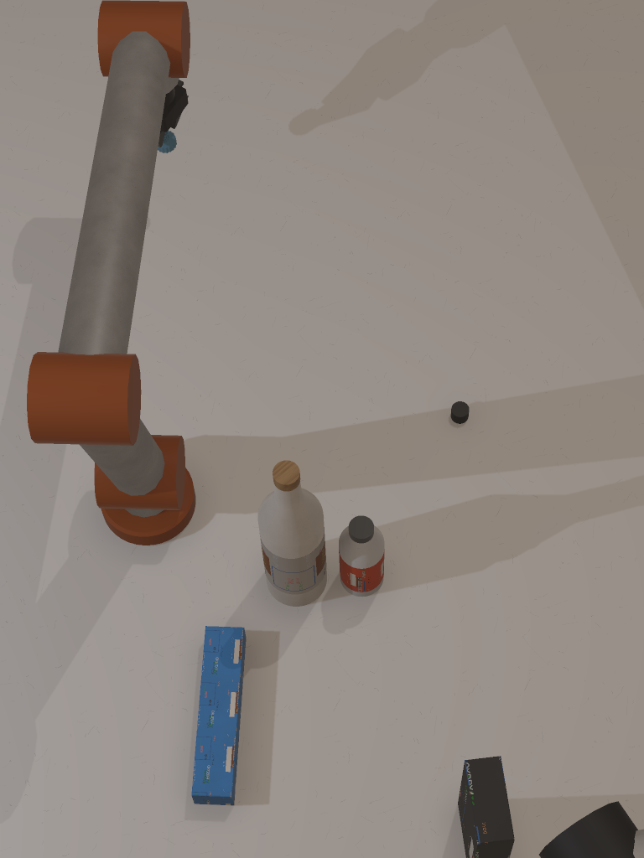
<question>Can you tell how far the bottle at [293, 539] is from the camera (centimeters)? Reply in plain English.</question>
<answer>The camera sees the bottle at [293, 539] at a depth of 200cm.</answer>
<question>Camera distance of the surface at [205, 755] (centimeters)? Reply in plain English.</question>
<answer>The z-distance from the camera to the surface at [205, 755] is 205cm.</answer>
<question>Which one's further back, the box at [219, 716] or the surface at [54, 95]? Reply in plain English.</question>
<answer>Measured from the camera, the farther of the box at [219, 716] and the surface at [54, 95] is the surface at [54, 95].</answer>
